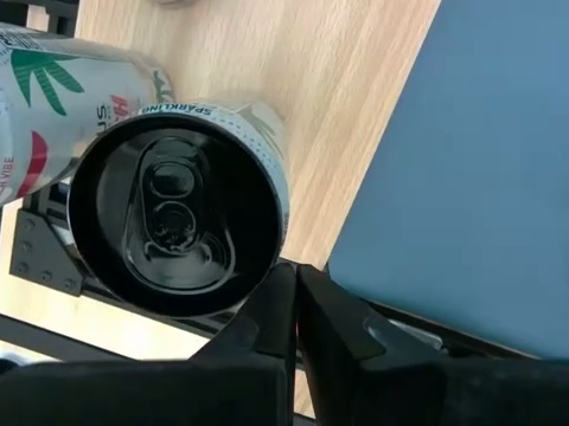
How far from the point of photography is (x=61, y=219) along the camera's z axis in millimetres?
285

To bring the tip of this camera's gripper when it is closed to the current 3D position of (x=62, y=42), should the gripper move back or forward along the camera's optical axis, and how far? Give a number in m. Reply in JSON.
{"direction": "forward", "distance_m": 0.025}

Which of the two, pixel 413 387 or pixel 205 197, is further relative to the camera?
pixel 205 197

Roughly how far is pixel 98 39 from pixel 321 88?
0.14 m

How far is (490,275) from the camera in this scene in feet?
0.96

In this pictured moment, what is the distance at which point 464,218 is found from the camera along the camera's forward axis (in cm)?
28.1

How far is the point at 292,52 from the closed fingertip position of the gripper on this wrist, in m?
0.15

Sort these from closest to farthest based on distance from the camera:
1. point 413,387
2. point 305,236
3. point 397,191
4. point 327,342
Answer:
point 413,387 → point 327,342 → point 305,236 → point 397,191

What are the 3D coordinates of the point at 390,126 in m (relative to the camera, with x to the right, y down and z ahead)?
(0.072, -0.059, 0.267)

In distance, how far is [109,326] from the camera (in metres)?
0.30

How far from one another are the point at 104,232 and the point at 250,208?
0.04m

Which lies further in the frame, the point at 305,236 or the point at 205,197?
the point at 305,236

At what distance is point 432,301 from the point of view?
0.30m

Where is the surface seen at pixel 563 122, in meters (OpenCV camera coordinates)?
(0.182, -0.059, 0.263)

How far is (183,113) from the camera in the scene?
9.9cm

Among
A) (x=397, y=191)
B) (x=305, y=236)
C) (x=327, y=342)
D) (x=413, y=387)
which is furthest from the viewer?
(x=397, y=191)

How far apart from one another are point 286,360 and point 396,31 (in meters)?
0.20

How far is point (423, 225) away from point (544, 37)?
5.44 inches

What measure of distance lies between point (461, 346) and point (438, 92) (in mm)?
186

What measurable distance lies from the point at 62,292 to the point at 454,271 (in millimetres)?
306

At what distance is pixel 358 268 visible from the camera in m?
0.29

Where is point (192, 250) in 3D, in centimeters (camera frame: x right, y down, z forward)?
(-2.7, 1.1, 10.9)

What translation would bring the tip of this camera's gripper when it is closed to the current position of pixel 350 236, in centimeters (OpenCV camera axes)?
(4.5, -0.3, 17.8)

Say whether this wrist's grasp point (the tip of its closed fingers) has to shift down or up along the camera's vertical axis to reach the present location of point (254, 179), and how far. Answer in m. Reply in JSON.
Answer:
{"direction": "up", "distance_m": 0.030}

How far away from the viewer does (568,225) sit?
0.28 meters

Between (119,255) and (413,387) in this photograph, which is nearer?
(413,387)

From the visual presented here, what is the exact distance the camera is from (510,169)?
0.27 metres
